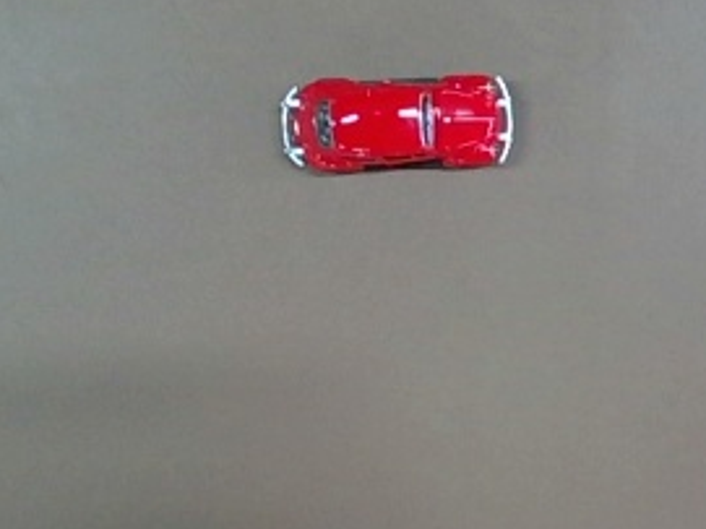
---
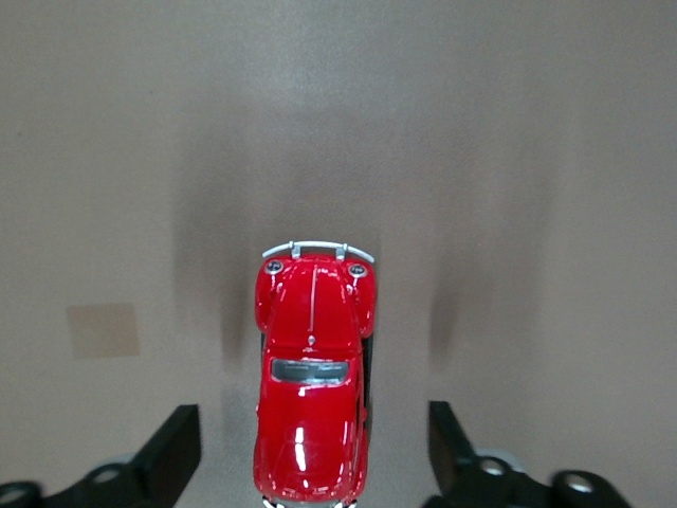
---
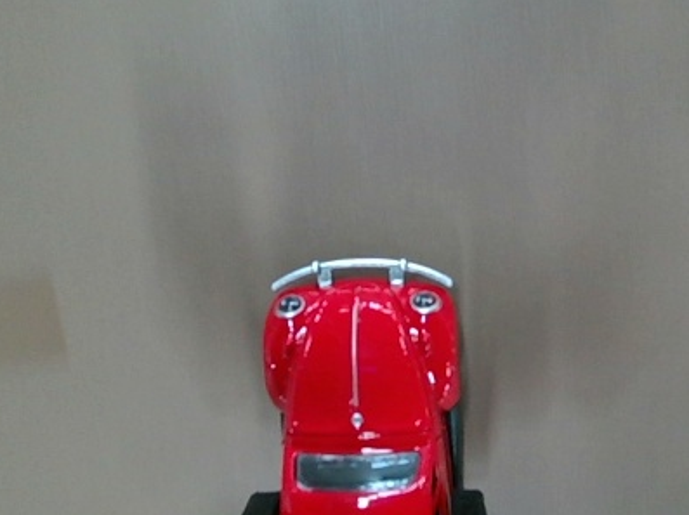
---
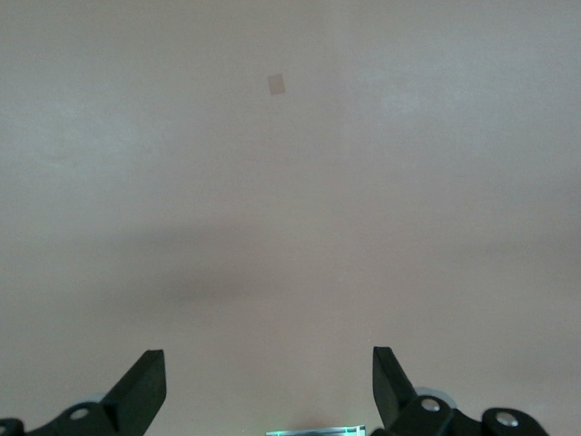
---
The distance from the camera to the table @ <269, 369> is 652 millimetres.
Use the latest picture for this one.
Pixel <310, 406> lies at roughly 668 millimetres from the camera.
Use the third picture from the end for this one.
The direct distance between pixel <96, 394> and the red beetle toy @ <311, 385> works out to 101 millimetres.
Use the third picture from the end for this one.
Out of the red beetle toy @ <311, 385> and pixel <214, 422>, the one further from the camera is pixel <214, 422>.
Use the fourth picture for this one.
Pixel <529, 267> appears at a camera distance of 606 millimetres.
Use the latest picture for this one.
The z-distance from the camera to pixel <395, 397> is 115 millimetres.
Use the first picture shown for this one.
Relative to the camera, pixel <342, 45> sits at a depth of 540 millimetres.
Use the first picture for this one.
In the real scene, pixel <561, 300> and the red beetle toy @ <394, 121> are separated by 129 millimetres, point to point.
